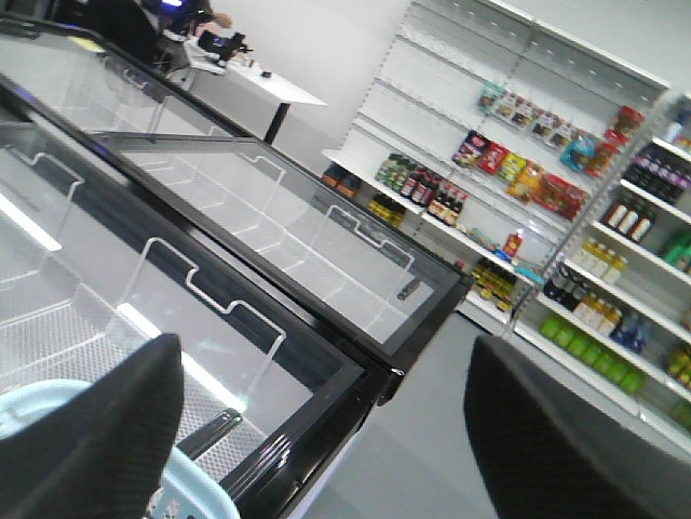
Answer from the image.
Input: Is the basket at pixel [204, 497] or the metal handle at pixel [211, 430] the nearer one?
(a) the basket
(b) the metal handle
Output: (a) the basket
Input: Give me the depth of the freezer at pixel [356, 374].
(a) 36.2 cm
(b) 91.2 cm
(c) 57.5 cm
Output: (b) 91.2 cm
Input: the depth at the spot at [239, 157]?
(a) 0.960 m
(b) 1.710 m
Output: (b) 1.710 m
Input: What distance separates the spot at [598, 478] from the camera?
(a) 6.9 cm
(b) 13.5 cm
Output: (a) 6.9 cm
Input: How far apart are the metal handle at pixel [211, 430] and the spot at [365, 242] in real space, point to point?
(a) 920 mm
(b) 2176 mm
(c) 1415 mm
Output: (a) 920 mm
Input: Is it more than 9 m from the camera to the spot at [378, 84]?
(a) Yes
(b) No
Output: (b) No
